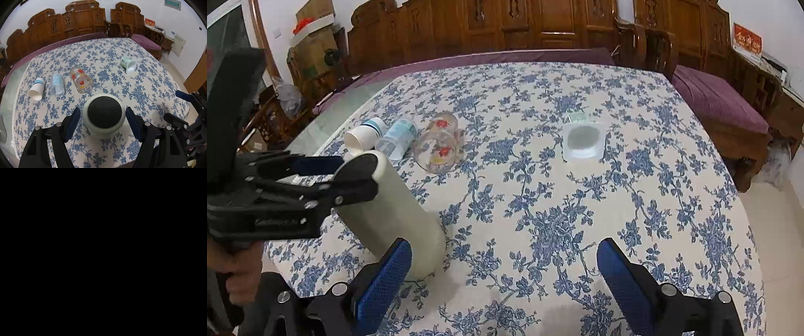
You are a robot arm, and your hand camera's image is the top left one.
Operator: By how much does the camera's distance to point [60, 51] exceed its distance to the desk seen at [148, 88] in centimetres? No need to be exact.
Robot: 18
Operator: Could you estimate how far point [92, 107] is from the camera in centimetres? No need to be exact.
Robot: 12
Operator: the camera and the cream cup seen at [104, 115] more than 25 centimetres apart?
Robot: Nope.
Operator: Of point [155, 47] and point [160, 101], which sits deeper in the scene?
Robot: point [155, 47]
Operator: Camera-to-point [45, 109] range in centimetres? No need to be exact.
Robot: 24
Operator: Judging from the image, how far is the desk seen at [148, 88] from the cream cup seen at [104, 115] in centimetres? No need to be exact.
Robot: 28
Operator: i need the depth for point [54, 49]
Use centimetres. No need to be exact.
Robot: 53
